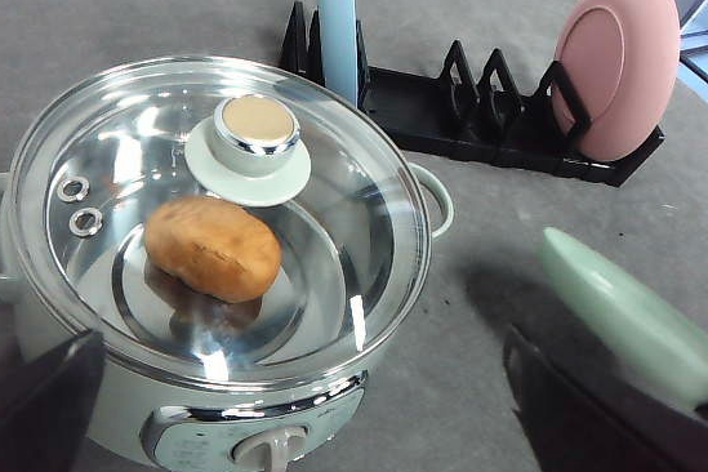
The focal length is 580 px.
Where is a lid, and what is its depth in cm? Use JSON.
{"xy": [105, 156], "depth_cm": 37.1}
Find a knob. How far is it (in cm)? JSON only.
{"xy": [271, 449], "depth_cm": 29.7}
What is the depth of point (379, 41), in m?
0.76
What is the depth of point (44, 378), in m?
0.10
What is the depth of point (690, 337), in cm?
40.7
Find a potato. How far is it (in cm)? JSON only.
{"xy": [205, 240], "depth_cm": 36.9}
